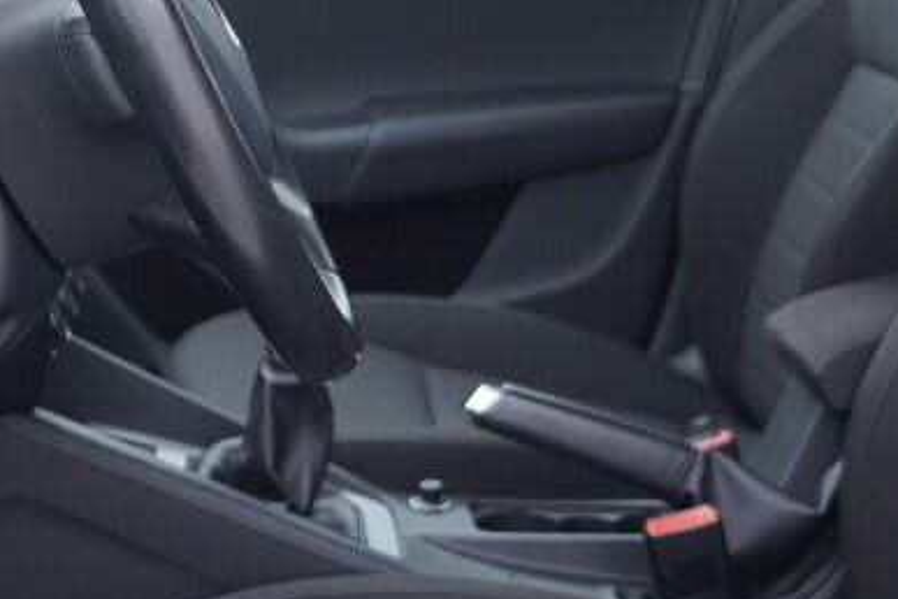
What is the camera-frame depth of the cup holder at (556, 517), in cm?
160.5
